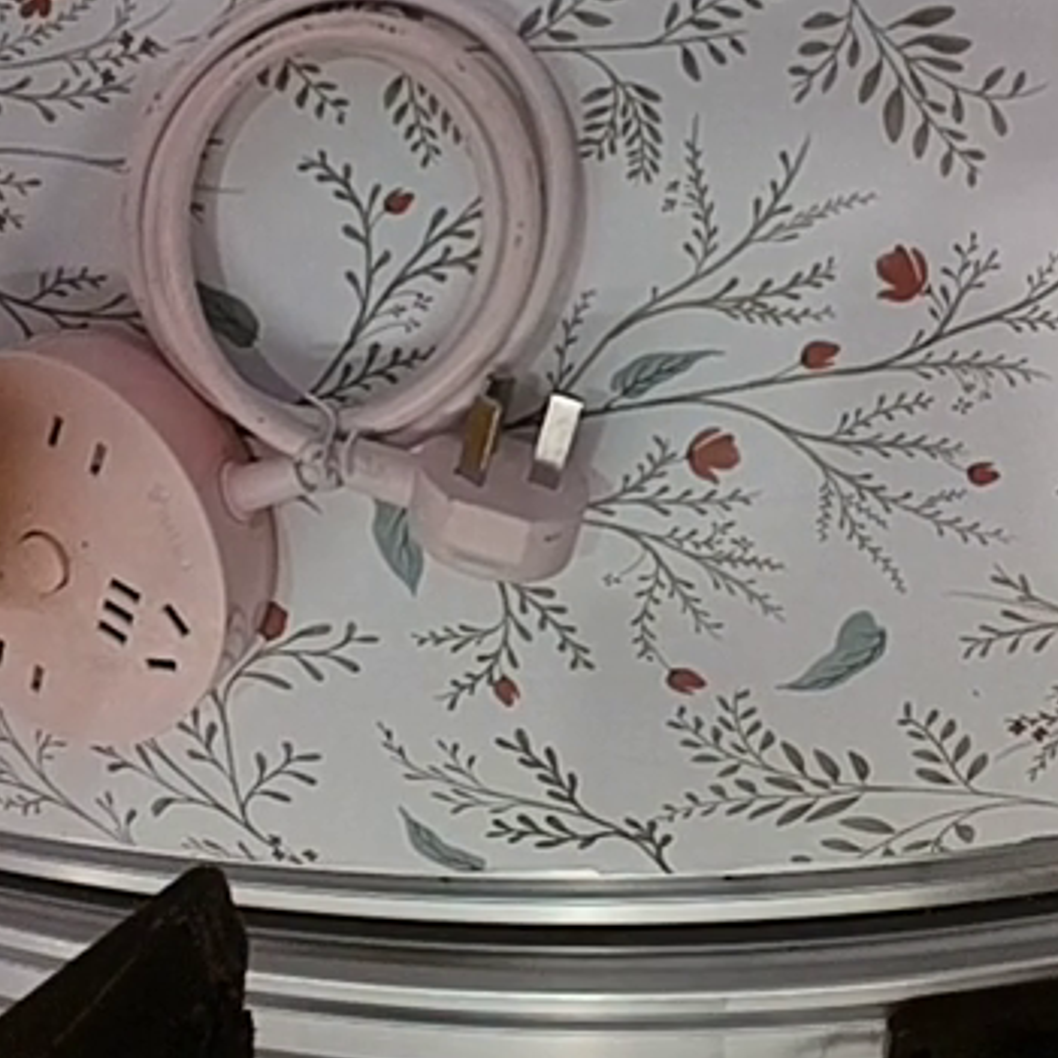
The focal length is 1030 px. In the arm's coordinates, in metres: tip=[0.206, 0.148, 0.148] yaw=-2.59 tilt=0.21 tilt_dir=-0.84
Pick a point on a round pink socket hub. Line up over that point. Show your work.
Round pink socket hub: pixel (125, 587)
Spot straight below the gripper: (699, 499)
Gap right in the picture ≈ -0.129 m
Gap up in the picture ≈ -0.012 m
Picture right, in the arm's axes = (cos(yaw), sin(yaw)) = (cos(-2.59), sin(-2.59)) = (-0.852, -0.524)
Picture up, in the arm's axes = (-sin(yaw), cos(yaw)) = (0.524, -0.852)
Move = gap right × picture right + gap up × picture up = -0.129 × (-0.852, -0.524) + (-0.012) × (0.524, -0.852) = (0.104, 0.078) m
New position = tip + move = (0.206, 0.148) + (0.104, 0.078) = (0.310, 0.226) m
Distance to move = √(0.104² + 0.078²) = 0.130 m
Lined up before the move (within 0.02 m)? 0.130 ≥ 0.02, so no
